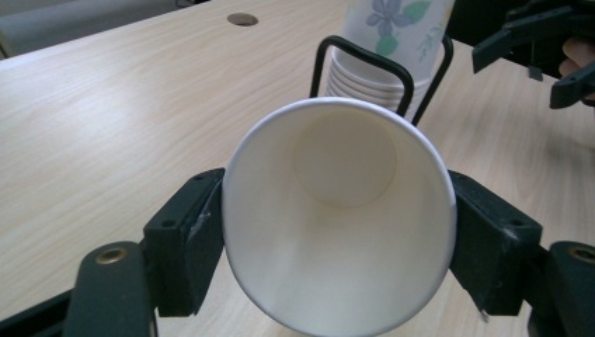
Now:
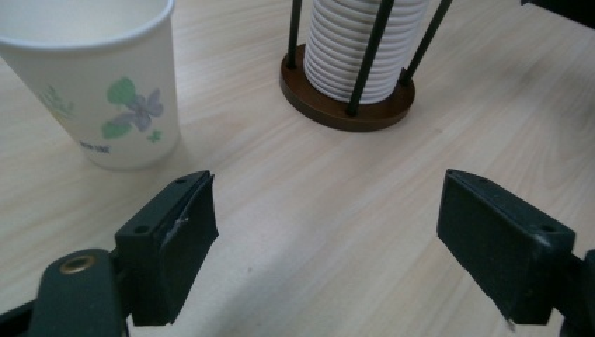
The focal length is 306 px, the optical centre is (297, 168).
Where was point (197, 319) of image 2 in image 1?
out of view
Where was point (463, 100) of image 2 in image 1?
[441, 157]
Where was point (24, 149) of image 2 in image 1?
hidden
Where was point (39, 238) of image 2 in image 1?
out of view
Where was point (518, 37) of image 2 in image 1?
[466, 85]
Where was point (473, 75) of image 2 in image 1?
[442, 130]
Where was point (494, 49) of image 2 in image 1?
[452, 101]
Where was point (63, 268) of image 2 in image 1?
on the gripper
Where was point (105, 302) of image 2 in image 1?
on the gripper
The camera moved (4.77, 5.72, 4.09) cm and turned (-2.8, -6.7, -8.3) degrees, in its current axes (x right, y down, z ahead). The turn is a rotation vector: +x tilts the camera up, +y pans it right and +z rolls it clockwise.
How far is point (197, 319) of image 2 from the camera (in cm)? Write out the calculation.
Same point in image 1: out of view, so can't triangulate
Depth ~ 13.0 cm
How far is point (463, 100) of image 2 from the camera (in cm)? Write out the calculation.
Same point in image 1: (441, 157)
Lens distortion: small
With the camera's turn undone = (441, 157) rotated by (2.8, 6.7, 8.3) degrees = (489, 166)
Shift in y = 166 - 100 = 66 px
Pixels from centre = 166 - 168 = -2 px
Depth = (focal length * move down - pixels from centre * move ahead) / shift = (306 * 5.72 - (-2) * 4.09) / 66 = (1750.32 - (-8.18)) / 66 = 1758.5 / 66 = 26.6 cm
